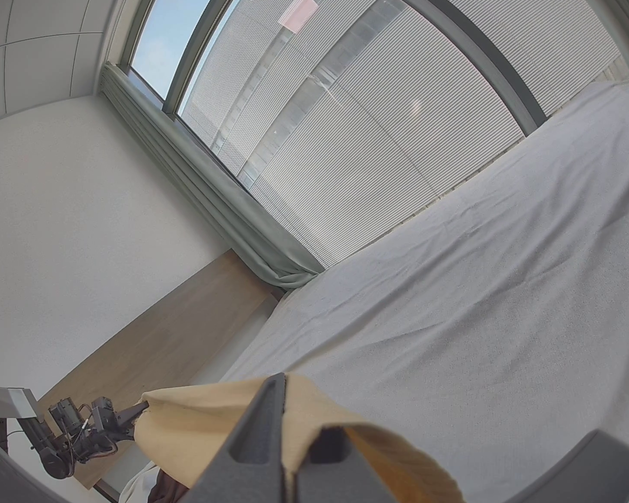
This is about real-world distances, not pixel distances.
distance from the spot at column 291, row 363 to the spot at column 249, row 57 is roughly 59.5 inches
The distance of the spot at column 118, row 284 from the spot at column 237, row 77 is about 52.5 inches.
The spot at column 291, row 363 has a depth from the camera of 23.8 inches.
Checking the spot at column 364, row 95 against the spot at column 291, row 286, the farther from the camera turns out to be the spot at column 291, row 286.
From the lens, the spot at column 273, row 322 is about 43.2 inches away.
